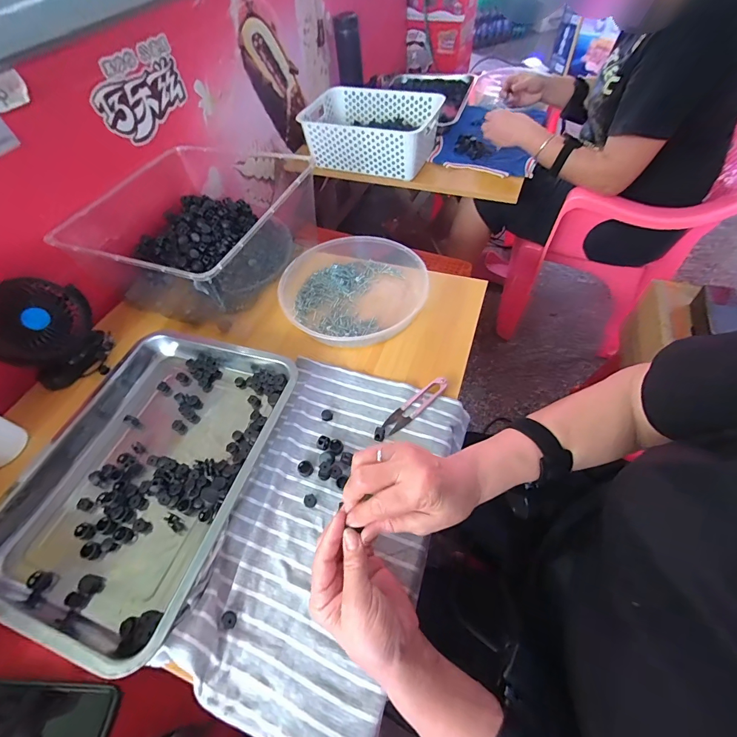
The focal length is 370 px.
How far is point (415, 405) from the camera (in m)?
0.465
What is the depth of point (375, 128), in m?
0.850
